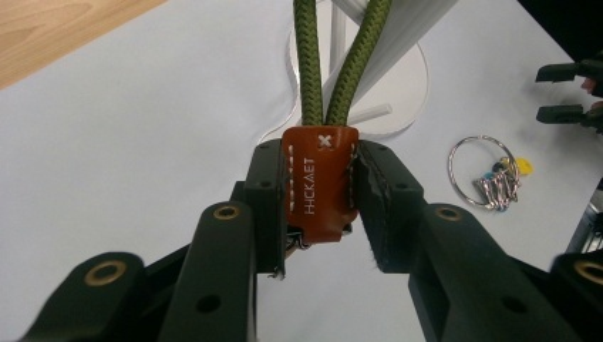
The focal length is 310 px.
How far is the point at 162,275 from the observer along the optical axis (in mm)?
68

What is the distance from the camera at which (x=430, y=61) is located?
1.235 ft

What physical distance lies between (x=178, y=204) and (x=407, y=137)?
24.5 cm

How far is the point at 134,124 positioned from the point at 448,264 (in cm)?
27.3

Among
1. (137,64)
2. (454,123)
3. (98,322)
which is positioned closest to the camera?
(98,322)

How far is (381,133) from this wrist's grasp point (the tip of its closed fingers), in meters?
0.228

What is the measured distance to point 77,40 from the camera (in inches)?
11.21

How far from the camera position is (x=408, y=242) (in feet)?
0.257

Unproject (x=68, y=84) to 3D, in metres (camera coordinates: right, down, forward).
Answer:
(-0.194, -0.072, 0.255)

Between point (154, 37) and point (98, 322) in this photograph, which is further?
point (154, 37)

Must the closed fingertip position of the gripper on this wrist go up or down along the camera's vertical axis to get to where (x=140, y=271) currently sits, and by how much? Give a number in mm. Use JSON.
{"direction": "down", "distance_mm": 24}

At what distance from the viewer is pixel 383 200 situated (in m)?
0.078

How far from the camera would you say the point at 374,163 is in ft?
0.292

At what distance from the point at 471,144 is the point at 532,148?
102 mm

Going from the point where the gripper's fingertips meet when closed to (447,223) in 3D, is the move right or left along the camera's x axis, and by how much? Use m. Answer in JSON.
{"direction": "right", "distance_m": 0.029}

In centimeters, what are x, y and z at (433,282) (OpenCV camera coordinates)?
(3.0, 2.5, 7.0)

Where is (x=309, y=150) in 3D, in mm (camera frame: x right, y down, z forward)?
(2, -6, 91)

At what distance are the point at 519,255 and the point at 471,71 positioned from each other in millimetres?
231

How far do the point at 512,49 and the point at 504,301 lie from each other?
498mm

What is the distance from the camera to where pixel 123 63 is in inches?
10.71

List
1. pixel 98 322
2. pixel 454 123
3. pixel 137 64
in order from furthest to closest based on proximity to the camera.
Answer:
pixel 454 123, pixel 137 64, pixel 98 322

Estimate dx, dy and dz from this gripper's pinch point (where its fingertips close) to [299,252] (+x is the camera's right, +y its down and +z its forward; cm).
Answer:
(-0.7, 7.8, 17.2)

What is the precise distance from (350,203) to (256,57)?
0.254 m

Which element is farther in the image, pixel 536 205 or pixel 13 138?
pixel 536 205

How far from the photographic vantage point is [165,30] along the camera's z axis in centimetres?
29.0

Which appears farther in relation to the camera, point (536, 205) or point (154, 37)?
point (536, 205)

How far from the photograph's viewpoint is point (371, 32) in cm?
9.6
